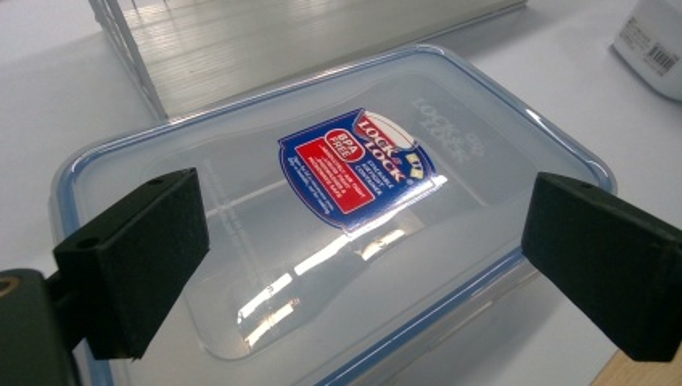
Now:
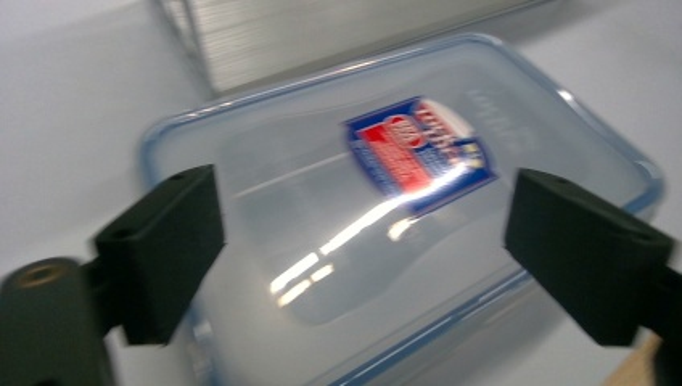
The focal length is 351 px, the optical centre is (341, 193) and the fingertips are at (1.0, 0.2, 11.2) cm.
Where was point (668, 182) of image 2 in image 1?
[616, 179]
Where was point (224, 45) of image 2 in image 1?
[179, 71]
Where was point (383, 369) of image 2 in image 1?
out of view
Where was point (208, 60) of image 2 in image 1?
[162, 87]
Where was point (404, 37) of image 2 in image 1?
[361, 54]
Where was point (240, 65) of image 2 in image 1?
[195, 89]
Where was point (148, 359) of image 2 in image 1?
out of view
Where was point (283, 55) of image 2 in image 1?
[240, 77]
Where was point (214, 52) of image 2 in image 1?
[169, 78]
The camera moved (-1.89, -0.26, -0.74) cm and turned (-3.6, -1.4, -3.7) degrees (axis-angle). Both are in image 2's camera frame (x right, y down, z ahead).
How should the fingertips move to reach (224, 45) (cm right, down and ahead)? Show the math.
Match in image 1: (179, 71)
Lens distortion: small
Corrected for the turn = (179, 71) rotated by (3.6, 1.4, 3.7) degrees = (194, 37)
Disparity in x = 194 - 224 = -30 px
Pixels from centre = 194 - 341 = -147 px
Depth = (focal length * move right - pixels from centre * move ahead) / disparity = (351 * (-1.89) - (-147) * (-0.74)) / (-30) = (-663.39 - 108.78) / (-30) = -772.17 / (-30) = 25.7 cm
Right of the camera = (x - centre x) * depth / focal length = (224 - 341) * 25.7 / 351 = -8.6 cm
Down from the camera = (y - centre y) * depth / focal length = (45 - 193) * 25.7 / 351 = -10.8 cm
From the fingertips = (right, down, depth) - fingertips = (-8.6, -10.8, 25.7) - (1.0, 0.2, 11.2) = (-9.6, -11.0, 14.5) cm
Between the fingers? no
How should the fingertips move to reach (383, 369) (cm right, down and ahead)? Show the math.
Match in image 1: out of view, so can't triangulate
Depth by eye: about 15.7 cm
Right of the camera = (x - centre x) * depth / focal length = (383 - 341) * 15.7 / 351 = 1.9 cm
Down from the camera = (y - centre y) * depth / focal length = (369 - 193) * 15.7 / 351 = 7.9 cm
From the fingertips = (right, down, depth) - fingertips = (1.9, 7.9, 15.7) - (1.0, 0.2, 11.2) = (0.9, 7.7, 4.5) cm
Between the fingers? no
